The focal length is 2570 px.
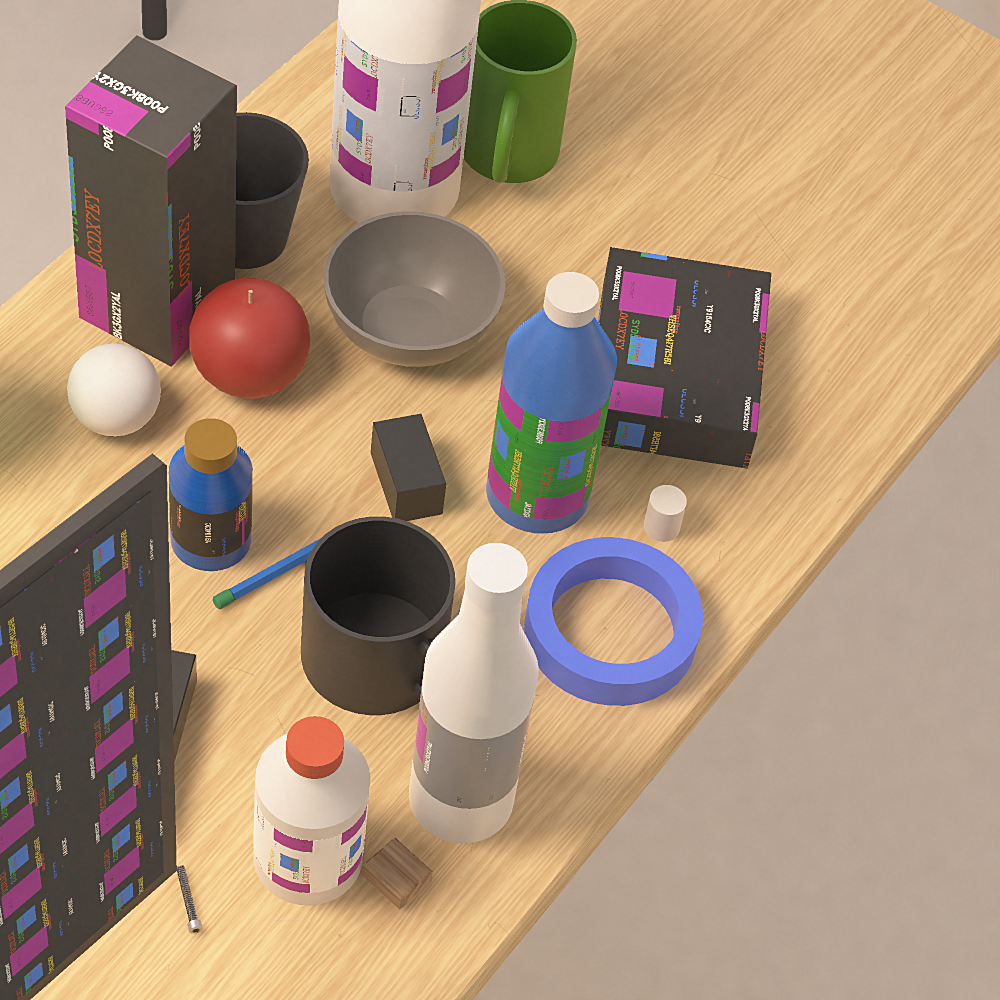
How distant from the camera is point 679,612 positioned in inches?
59.80

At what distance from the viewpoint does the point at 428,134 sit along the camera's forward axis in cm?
163.6

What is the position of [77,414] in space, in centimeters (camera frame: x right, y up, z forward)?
(-25.7, 5.2, 156.0)

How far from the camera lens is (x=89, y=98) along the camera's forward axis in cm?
148.9

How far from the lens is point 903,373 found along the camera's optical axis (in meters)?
1.674

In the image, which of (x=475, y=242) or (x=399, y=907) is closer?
(x=399, y=907)

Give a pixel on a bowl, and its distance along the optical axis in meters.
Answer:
[413, 287], 1.673 meters

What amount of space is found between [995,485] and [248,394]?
1.244m

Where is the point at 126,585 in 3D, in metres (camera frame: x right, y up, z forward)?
(-0.148, -0.034, 1.020)

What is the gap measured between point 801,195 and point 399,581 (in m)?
0.442

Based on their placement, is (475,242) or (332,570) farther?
(475,242)

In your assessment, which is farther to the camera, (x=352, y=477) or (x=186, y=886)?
(x=352, y=477)

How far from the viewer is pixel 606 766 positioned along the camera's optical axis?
148.1 cm

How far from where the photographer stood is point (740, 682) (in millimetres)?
2469

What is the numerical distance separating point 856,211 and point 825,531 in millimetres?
273

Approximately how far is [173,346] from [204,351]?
0.045 meters

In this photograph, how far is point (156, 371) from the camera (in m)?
1.571

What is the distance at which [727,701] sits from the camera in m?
2.455
